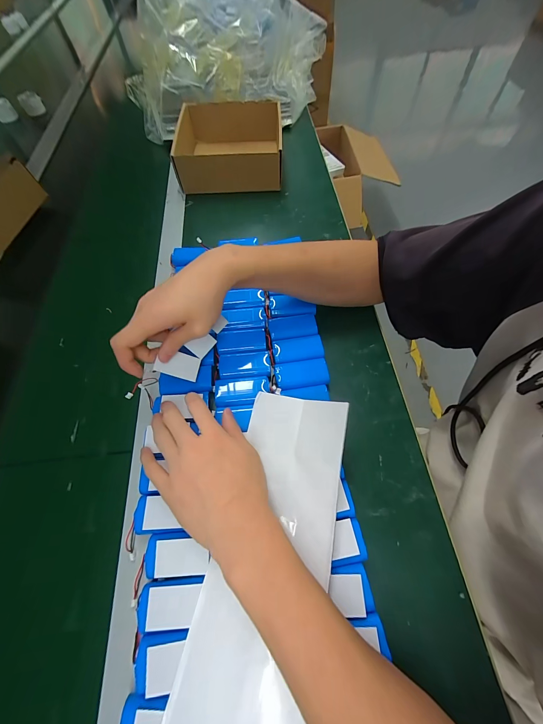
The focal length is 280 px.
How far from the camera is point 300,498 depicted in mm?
278

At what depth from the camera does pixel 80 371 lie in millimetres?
398

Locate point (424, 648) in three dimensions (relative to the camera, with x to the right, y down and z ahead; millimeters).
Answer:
(134, 251, 244)

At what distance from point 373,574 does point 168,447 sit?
232 mm

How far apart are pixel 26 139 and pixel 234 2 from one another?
714 millimetres

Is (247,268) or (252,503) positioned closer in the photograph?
(252,503)

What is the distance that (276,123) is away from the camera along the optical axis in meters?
0.640

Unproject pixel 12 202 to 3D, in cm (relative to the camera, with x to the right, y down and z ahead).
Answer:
(-51.1, -31.3, 54.9)

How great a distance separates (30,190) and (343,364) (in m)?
0.679

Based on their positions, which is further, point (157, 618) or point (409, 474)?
point (409, 474)

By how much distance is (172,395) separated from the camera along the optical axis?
34.4 centimetres

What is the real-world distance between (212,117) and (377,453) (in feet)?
2.394

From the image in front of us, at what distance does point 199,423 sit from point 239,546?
114 millimetres

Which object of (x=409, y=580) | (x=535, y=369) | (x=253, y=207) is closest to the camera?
(x=535, y=369)

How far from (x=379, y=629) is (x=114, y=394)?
1.255 ft

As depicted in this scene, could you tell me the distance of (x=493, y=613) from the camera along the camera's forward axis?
31.8cm

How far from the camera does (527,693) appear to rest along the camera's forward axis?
31.1 cm

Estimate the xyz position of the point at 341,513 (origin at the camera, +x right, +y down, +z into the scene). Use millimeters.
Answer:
(70, 152, 280)

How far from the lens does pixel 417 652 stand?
0.791ft

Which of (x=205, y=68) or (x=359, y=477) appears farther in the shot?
(x=205, y=68)

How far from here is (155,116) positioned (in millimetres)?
624

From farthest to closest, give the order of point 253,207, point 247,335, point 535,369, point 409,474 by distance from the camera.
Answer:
1. point 253,207
2. point 247,335
3. point 409,474
4. point 535,369

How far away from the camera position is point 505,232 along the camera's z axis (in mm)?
245
